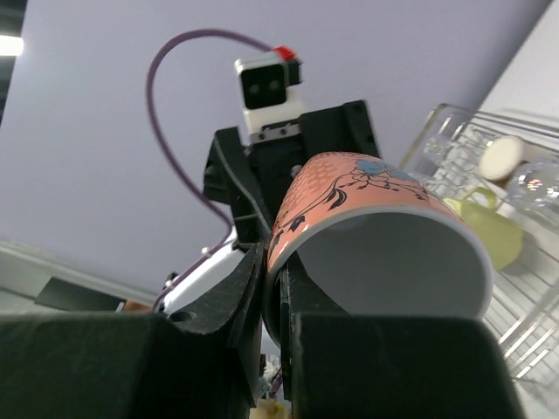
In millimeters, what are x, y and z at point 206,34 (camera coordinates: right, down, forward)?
(-153, -331, 651)

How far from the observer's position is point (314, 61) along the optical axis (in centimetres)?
68.7

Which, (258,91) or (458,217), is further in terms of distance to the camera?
(258,91)

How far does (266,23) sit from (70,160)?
0.499 meters

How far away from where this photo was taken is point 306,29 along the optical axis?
66.2 cm

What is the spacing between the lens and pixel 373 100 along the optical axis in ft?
2.382

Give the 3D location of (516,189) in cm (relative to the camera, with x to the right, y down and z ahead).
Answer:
(28.0, -2.1, 41.2)

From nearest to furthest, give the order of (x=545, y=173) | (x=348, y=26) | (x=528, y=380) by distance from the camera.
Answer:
1. (x=545, y=173)
2. (x=528, y=380)
3. (x=348, y=26)

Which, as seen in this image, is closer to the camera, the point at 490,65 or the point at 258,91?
the point at 258,91

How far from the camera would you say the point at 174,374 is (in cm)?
3.8

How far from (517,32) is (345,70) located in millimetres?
362

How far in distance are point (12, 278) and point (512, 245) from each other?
11.241 feet

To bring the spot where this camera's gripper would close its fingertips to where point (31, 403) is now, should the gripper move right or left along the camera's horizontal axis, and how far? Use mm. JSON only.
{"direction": "left", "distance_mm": 16}

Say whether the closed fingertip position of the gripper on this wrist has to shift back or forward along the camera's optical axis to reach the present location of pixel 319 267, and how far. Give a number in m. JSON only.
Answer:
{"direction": "forward", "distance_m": 0.028}

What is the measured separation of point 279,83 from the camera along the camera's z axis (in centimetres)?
30.8

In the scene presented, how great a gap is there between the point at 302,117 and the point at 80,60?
0.574m

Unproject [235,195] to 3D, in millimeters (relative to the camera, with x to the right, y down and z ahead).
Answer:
(-43, -10, 291)

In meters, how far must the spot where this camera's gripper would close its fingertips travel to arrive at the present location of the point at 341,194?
0.046

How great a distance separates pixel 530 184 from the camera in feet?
1.302

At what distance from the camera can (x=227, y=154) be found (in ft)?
0.924

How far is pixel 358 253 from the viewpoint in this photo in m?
0.182

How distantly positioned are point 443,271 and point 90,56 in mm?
743

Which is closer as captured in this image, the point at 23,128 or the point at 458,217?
the point at 458,217

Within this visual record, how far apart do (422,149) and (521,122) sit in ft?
0.569

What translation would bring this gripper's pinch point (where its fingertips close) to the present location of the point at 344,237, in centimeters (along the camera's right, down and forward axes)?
(3.7, -0.2, 3.9)

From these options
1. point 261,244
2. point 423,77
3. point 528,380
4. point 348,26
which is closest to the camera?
point 261,244

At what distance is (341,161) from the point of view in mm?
152
